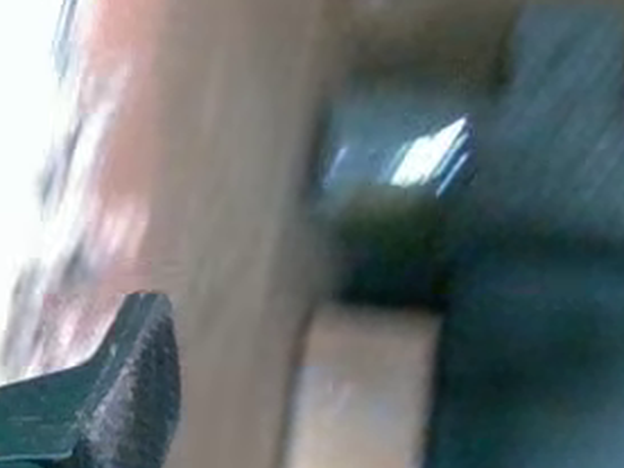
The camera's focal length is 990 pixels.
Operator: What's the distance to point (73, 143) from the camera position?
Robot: 0.214 meters
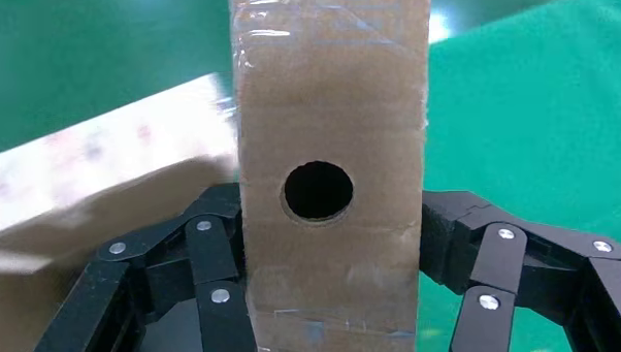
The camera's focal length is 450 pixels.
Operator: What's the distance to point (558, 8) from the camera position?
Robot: 0.720 meters
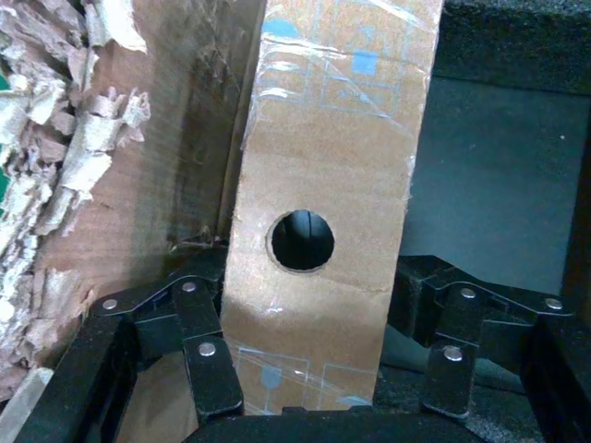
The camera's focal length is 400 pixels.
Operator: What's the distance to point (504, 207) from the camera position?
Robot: 0.299 meters
